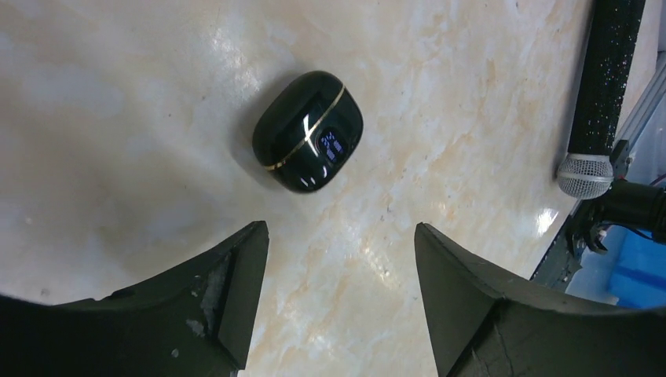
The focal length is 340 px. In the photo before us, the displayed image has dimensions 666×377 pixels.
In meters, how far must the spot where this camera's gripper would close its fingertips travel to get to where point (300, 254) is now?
0.046

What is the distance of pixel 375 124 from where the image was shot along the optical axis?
0.198 meters

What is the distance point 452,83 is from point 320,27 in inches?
4.45

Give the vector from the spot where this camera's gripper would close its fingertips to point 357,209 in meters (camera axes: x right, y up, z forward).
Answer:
(0.012, 0.007, 0.056)

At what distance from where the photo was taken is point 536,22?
0.285m

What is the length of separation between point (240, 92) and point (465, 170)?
19.0 centimetres

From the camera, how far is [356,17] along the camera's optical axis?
17.3cm

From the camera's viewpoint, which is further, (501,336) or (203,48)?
(203,48)

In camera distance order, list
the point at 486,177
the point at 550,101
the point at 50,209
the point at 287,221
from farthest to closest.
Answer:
the point at 550,101
the point at 486,177
the point at 287,221
the point at 50,209

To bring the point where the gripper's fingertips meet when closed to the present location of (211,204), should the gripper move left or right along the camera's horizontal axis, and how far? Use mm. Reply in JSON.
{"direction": "left", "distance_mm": 56}

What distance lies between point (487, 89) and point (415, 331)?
0.202 metres

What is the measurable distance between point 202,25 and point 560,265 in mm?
513

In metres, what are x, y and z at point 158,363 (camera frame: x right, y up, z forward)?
(-0.035, -0.034, 0.065)

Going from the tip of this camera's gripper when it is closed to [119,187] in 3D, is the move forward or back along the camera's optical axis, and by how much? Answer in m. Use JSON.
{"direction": "back", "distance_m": 0.023}

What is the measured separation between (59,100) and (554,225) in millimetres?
485

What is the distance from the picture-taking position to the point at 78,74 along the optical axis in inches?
4.39

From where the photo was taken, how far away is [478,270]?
0.298ft

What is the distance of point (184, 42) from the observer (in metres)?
0.128

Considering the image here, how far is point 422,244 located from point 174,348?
3.59 inches

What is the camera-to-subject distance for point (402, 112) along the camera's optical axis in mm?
210

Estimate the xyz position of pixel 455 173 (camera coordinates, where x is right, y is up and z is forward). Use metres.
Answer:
(0.090, 0.012, 0.261)

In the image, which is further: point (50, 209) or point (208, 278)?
point (50, 209)

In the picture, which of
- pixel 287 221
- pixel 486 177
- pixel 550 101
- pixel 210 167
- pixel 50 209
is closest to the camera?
pixel 50 209

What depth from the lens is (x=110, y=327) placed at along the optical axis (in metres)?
0.051

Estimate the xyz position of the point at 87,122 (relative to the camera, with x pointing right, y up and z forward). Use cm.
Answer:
(-8.7, 2.3, 11.6)

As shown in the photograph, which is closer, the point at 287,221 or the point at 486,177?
the point at 287,221

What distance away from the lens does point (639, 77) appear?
50.5 centimetres
